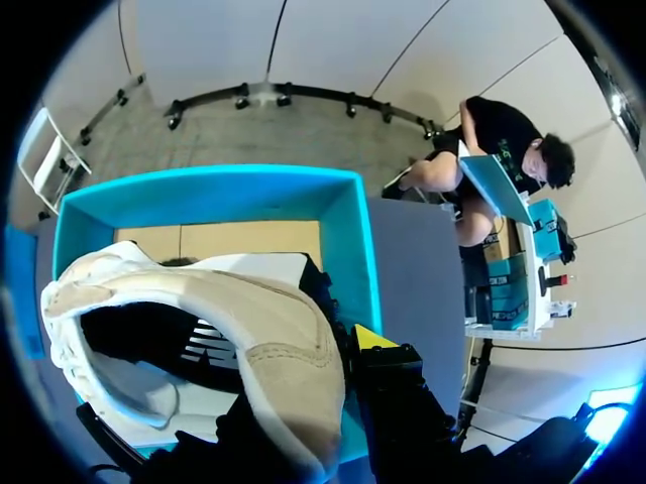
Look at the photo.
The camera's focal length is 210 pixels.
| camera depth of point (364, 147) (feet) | 4.6 |
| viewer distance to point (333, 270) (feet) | 0.9 |
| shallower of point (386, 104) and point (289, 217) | point (289, 217) |
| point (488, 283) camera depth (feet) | 3.5 |
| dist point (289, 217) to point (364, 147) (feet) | 4.4 |
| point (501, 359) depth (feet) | 4.0 |
